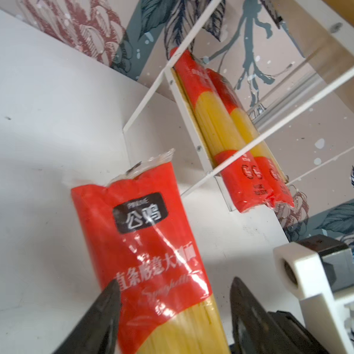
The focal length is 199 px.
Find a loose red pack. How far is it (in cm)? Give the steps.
Position in the image: (150, 245)
Endpoints: (97, 280), (199, 251)
Apparent span = sqrt((199 - 97)^2 + (280 - 251)^2) = 106 px
Physical span ≈ 7.9 cm
Depth = focal length * physical span / apparent span = 199 * 7.9 / 106 = 14.8 cm
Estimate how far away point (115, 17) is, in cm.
48.8
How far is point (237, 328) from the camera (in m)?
0.09
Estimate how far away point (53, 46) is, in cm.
43.2
